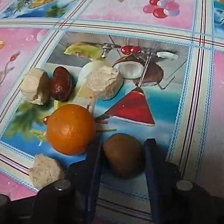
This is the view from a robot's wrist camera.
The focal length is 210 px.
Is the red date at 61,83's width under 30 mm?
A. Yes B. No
A
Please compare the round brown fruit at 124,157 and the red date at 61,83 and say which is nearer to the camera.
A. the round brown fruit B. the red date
A
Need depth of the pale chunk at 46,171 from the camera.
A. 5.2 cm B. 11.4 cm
B
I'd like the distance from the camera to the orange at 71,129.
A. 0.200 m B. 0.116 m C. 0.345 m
B
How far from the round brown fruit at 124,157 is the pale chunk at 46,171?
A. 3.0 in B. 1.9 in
B
